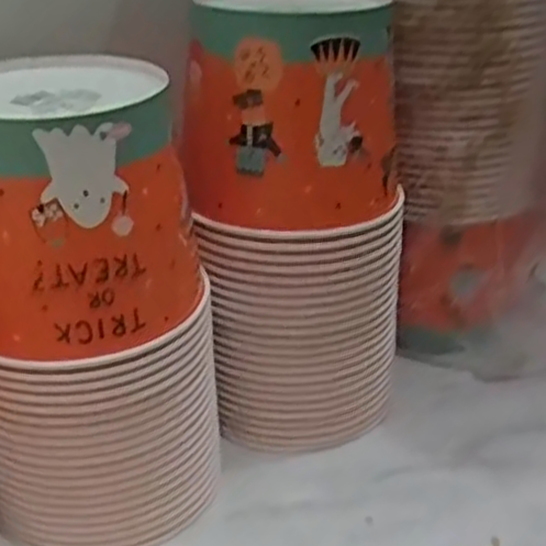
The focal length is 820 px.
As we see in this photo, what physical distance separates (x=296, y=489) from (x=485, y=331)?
0.219 m

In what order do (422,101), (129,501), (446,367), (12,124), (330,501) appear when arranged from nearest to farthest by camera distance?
(12,124) → (129,501) → (330,501) → (422,101) → (446,367)

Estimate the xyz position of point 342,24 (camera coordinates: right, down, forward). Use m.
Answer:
(0.042, -0.149, 0.503)

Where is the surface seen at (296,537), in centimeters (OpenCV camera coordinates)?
(1.5, 17.1, 52.5)

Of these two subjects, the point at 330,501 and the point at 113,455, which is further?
the point at 330,501

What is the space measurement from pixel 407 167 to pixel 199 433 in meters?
0.259

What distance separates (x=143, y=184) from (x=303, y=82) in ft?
0.410

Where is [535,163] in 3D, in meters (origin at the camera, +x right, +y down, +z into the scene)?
(0.197, -0.082, 0.624)

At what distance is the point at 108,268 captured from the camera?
440 mm

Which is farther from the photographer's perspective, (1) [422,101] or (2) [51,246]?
(1) [422,101]

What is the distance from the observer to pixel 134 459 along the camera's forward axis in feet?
1.608

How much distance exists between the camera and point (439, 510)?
1.813ft

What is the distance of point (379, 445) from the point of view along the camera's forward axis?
0.609 meters

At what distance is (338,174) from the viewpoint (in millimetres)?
525

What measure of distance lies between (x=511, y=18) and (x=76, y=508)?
440 millimetres

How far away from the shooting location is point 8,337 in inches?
17.70

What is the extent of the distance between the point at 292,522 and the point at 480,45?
36.2cm

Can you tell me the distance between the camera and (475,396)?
0.654 m

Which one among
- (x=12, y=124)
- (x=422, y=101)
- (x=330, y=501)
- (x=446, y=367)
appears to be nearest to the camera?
(x=12, y=124)

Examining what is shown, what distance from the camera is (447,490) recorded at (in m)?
0.573

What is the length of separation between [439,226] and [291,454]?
211mm

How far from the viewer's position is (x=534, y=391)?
65.6 centimetres

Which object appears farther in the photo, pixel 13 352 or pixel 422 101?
pixel 422 101
